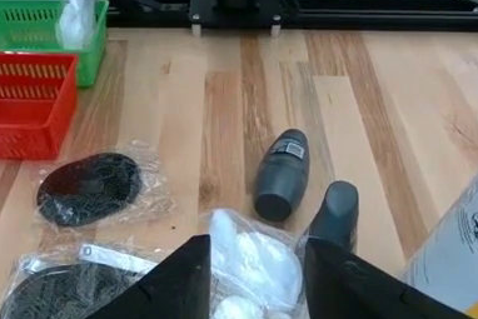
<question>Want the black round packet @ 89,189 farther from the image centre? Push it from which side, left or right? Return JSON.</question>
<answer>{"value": "right"}</answer>
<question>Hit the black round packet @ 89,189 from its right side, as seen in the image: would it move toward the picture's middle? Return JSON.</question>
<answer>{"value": "no"}</answer>
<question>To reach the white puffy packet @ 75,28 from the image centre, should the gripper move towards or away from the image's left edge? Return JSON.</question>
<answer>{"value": "towards"}</answer>
